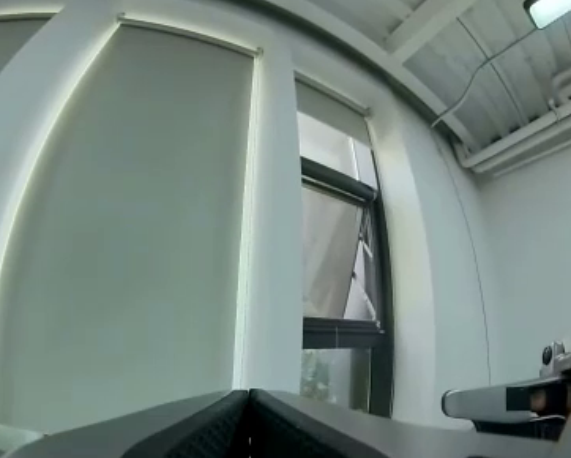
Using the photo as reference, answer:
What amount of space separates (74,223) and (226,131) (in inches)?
28.69

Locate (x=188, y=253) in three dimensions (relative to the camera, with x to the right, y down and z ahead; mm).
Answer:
(-331, 77, 769)

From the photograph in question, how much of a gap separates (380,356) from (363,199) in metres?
1.003

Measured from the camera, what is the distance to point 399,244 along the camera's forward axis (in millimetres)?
1391

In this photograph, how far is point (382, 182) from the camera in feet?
5.347

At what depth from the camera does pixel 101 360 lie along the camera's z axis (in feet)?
1.650

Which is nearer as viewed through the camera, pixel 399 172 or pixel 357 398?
pixel 357 398

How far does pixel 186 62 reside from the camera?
1104mm

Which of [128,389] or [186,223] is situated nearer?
[128,389]

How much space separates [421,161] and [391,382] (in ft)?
4.678

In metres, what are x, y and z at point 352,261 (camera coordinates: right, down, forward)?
(0.424, 0.195, 1.489)

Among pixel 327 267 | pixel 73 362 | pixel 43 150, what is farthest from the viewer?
pixel 327 267

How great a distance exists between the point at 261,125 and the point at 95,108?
2.311ft

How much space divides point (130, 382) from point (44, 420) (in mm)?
310

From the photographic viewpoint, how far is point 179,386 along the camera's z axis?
0.592 metres

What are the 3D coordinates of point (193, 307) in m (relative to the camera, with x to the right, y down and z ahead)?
(-0.302, 0.253, 0.712)

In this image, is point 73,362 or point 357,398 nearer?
point 73,362

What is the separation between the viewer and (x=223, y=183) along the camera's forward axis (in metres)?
0.940

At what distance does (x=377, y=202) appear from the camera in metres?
1.616

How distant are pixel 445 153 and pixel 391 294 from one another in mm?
1533

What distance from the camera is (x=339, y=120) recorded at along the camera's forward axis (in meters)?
1.683

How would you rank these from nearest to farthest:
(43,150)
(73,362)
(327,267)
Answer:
(73,362) → (43,150) → (327,267)

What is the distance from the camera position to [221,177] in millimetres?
948
